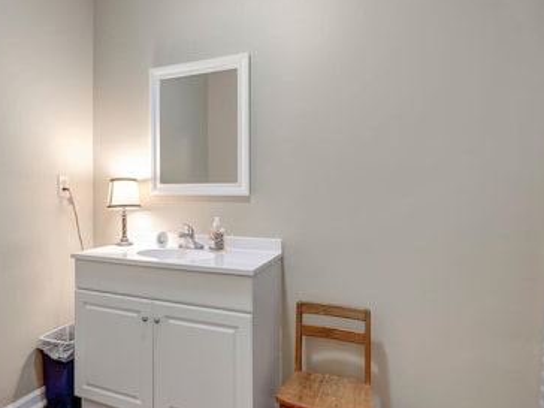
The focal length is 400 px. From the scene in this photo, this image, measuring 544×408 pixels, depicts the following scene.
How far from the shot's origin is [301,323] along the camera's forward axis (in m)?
1.93

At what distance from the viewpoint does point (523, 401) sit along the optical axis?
5.91 ft

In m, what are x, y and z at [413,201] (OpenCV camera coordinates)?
(0.59, -0.02, 1.87)

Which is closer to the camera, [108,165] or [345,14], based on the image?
[345,14]

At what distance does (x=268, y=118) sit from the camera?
6.62 feet

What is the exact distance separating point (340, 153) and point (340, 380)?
3.30 ft

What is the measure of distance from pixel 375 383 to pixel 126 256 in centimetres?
128

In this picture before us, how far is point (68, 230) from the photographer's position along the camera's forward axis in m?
2.13

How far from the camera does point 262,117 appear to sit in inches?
79.8

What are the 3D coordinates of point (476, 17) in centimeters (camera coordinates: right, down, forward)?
(80, -77, 178)

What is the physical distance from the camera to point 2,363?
5.70ft

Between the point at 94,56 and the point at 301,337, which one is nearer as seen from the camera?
the point at 301,337

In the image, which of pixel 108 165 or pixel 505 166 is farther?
pixel 108 165

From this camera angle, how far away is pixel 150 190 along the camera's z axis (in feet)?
7.30

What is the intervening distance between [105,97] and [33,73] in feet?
1.54

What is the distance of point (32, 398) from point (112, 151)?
55.8 inches

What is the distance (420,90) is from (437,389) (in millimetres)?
1280

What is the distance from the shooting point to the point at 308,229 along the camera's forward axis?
1993mm

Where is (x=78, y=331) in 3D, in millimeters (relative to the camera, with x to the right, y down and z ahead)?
(-962, 628, 1838)

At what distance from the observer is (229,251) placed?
6.72ft

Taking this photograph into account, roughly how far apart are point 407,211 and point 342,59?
0.75 m
